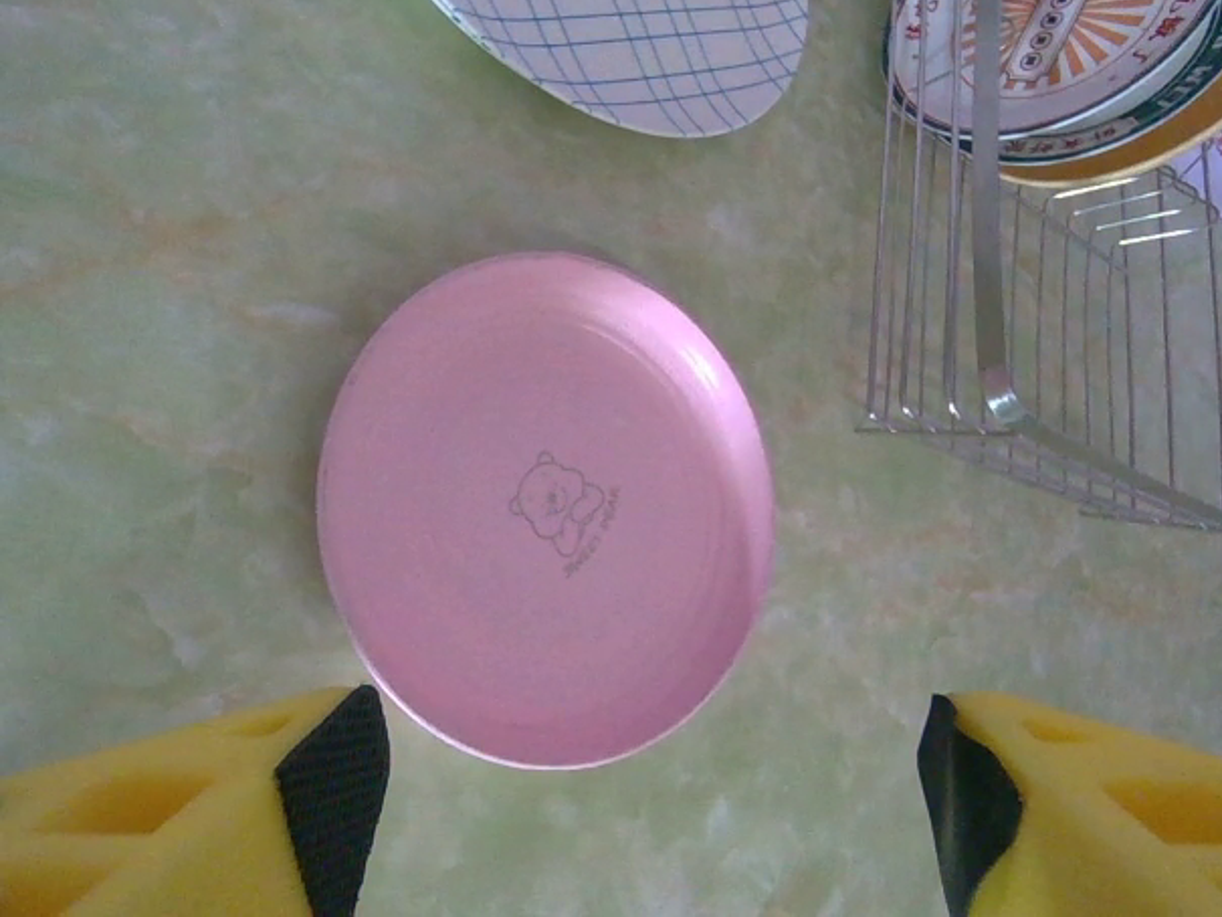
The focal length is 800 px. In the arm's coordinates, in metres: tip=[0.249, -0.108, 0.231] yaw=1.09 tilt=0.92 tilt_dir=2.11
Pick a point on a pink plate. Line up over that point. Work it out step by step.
Pink plate: pixel (546, 507)
Where the gripper would land: (292, 636)
Gap right in the picture ~ 0.092 m
Gap up in the picture ~ 0.053 m
Picture right, in the arm's axes = (cos(yaw), sin(yaw)) = (cos(1.09), sin(1.09)) = (0.462, 0.887)
Picture up, in the arm's axes = (-sin(yaw), cos(yaw)) = (-0.887, 0.462)
Move = gap right * picture right + gap up * picture up = 0.092 * (0.462, 0.887) + 0.053 * (-0.887, 0.462) = (-0.005, 0.106) m
Goal = tip + move = (0.249, -0.108) + (-0.005, 0.106) = (0.244, -0.002) m
Length of the move = sqrt((-0.005)**2 + 0.106**2) = 0.106 m
Already lined up (within 0.02 m)? 0.106 >= 0.02, so no
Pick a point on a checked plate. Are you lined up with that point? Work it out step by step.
Checked plate: pixel (637, 31)
Where the gripper would land: (292, 636)
Gap right in the picture ~ 0.117 m
Gap up in the picture ~ 0.282 m
Picture right, in the arm's axes = (cos(yaw), sin(yaw)) = (cos(1.09), sin(1.09)) = (0.462, 0.887)
Picture up, in the arm's axes = (-sin(yaw), cos(yaw)) = (-0.887, 0.462)
Move = gap right * picture right + gap up * picture up = 0.117 * (0.462, 0.887) + 0.282 * (-0.887, 0.462) = (-0.196, 0.234) m
Goal = tip + move = (0.249, -0.108) + (-0.196, 0.234) = (0.053, 0.126) m
Length of the move = sqrt((-0.196)**2 + 0.234**2) = 0.305 m
Lined up (within 0.02 m)? 0.305 >= 0.02, so no
